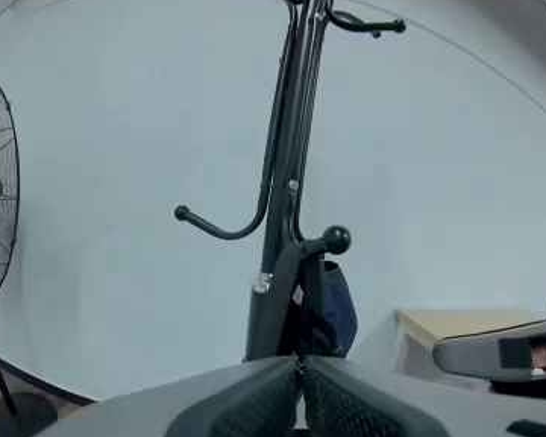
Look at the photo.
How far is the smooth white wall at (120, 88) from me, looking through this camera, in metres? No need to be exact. Close to 0.85 metres.
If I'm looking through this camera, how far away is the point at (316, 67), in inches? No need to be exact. The point at (316, 67) sits about 11 inches away.
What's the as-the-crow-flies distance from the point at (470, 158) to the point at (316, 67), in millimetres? That's roughly 1183 millimetres.
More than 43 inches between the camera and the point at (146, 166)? No.
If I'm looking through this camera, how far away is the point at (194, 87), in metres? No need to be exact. 0.86 metres, roughly.
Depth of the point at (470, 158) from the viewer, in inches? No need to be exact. Looks like 37 inches.
